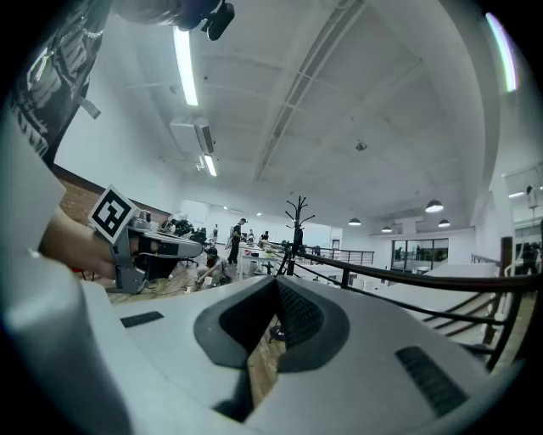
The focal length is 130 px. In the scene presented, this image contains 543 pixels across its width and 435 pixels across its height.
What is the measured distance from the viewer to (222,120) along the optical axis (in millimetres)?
2394

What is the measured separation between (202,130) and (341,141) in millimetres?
3117

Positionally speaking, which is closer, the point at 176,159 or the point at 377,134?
the point at 377,134

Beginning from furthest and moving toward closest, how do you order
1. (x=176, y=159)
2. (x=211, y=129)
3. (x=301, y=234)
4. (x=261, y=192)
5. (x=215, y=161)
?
1. (x=261, y=192)
2. (x=215, y=161)
3. (x=176, y=159)
4. (x=211, y=129)
5. (x=301, y=234)

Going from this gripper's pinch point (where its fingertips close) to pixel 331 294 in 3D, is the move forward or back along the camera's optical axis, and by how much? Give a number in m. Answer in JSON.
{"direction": "back", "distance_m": 0.036}

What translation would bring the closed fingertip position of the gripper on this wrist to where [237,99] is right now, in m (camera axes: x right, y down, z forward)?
(-0.699, -2.198, 1.800)

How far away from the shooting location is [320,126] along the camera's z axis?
248.6 cm

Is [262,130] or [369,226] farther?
[369,226]

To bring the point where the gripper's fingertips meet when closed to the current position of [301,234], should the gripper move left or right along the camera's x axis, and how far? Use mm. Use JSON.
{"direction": "right", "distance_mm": 321}

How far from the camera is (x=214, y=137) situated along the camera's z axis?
2.921 meters

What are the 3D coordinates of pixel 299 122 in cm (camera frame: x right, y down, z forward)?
(53.4, -200.7, 248.3)

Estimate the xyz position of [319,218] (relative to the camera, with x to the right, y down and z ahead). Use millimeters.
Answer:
(1990, 273, 5545)

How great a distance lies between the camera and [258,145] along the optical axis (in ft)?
10.482

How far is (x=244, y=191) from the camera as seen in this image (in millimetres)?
5059

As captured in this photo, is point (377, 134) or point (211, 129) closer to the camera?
point (377, 134)

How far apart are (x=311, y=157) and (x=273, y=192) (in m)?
2.261

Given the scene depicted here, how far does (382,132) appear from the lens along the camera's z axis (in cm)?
209.5

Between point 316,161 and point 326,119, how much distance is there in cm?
142.0

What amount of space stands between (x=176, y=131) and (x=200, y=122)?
22.71 inches

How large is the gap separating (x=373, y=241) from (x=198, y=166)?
27.566ft

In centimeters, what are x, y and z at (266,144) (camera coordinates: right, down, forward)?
(-20.9, -173.6, 299.6)

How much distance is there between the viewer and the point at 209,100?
1.857 meters

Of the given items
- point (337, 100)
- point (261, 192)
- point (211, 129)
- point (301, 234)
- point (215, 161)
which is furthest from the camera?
point (261, 192)

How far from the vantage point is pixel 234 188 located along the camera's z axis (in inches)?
195.12

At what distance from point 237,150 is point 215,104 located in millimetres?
1565

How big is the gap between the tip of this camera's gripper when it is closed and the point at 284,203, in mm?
5307

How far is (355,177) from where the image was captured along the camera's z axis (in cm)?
384.5
